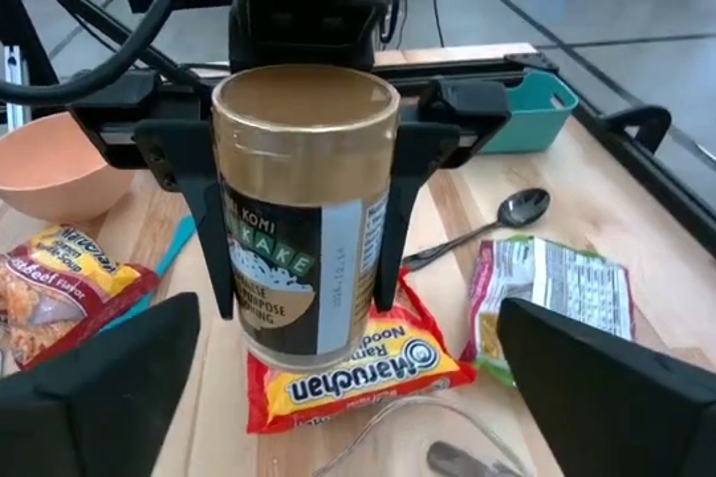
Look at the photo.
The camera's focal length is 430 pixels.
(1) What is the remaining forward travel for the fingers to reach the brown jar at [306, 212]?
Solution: It's 28 mm.
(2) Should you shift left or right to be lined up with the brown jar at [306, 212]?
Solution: I'm going with left.
